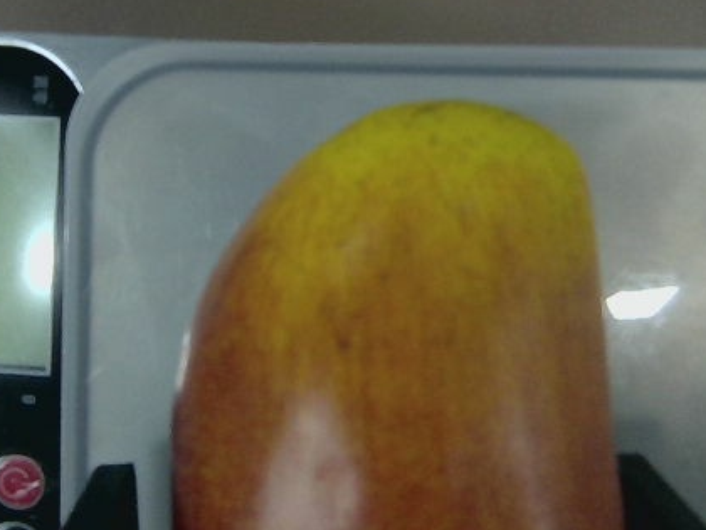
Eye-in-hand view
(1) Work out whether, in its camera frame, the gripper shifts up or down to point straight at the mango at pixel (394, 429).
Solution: up
